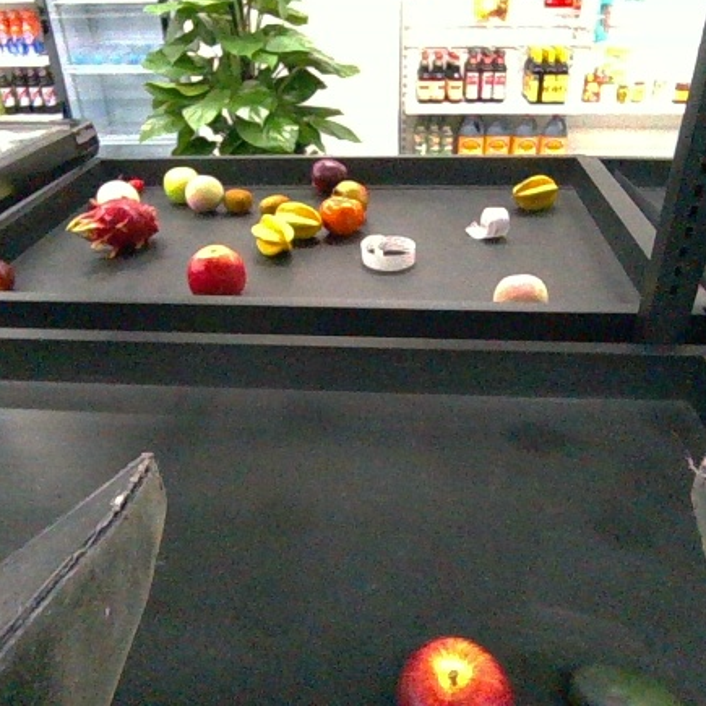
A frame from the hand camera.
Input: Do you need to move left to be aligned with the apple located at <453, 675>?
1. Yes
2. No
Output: 2
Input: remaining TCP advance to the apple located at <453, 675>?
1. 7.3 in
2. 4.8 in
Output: 1
